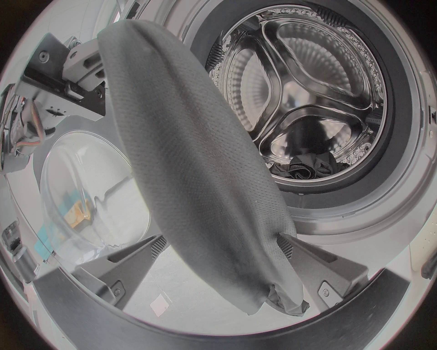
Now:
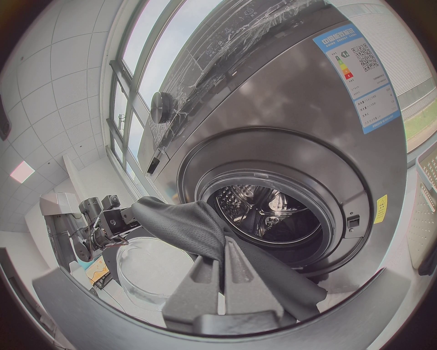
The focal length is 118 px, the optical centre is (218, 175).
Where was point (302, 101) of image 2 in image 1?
out of view
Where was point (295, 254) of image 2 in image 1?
[327, 197]
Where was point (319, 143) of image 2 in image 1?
out of view
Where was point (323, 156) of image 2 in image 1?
out of view
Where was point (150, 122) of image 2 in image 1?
out of view
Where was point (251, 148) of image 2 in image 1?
out of view
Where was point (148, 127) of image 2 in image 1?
out of view
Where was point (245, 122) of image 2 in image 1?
out of view
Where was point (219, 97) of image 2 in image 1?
out of view
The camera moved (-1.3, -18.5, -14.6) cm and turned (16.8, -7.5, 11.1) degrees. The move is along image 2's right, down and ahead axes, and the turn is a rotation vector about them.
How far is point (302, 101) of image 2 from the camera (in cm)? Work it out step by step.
In image 1: out of view, so can't triangulate
Depth ≈ 9.5 cm
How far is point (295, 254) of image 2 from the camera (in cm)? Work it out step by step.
In image 1: (327, 197)
Lens distortion: too large to triangulate
Depth ≈ 26.0 cm
